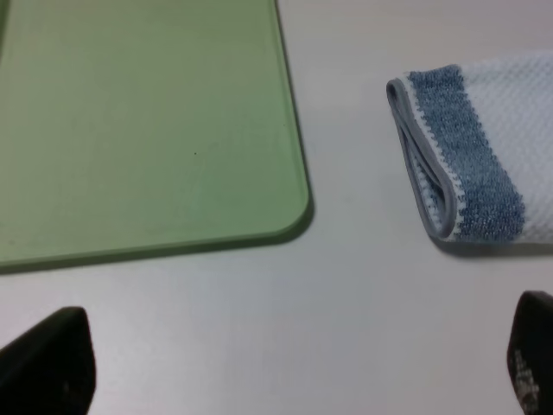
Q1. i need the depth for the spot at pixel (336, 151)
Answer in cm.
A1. 42.9 cm from the camera.

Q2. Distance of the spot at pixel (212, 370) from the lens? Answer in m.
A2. I'd say 0.338 m.

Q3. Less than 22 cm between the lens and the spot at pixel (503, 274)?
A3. Nope.

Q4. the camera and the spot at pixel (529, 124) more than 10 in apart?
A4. Yep.

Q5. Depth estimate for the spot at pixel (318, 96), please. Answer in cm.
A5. Around 46.0 cm.

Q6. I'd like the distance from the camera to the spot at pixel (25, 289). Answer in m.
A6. It's 0.365 m away.

